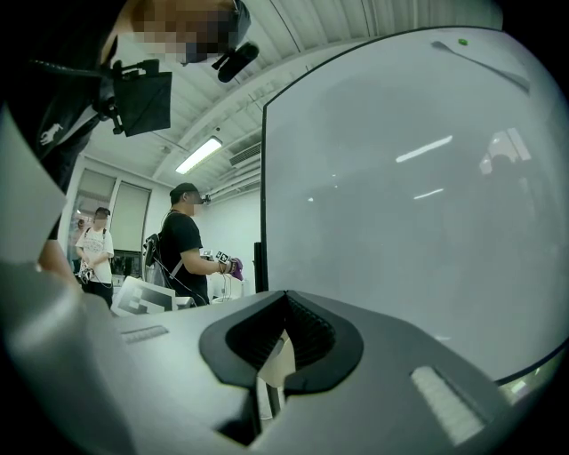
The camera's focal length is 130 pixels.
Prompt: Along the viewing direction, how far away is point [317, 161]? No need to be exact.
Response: about 27 cm

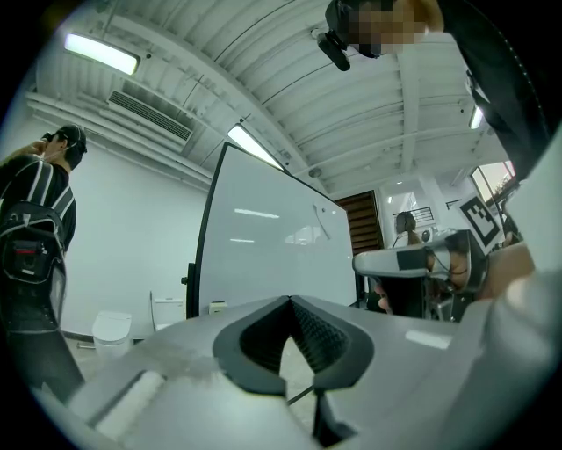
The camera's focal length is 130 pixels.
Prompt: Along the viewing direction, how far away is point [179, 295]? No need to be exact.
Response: about 151 cm

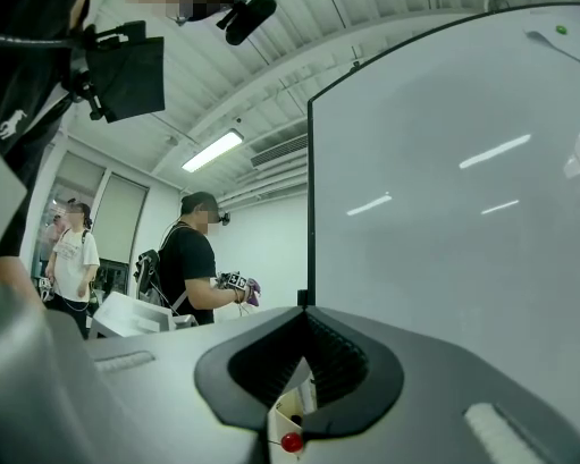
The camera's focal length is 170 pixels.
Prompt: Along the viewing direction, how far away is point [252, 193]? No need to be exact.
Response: about 298 cm

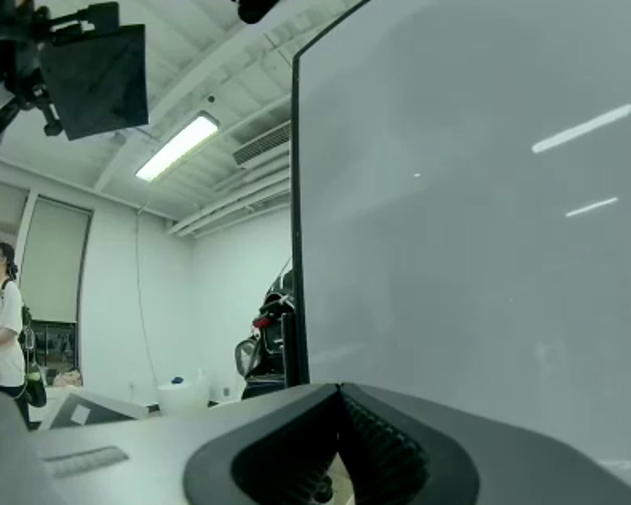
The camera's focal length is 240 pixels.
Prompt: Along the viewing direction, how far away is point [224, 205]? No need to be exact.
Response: about 293 cm

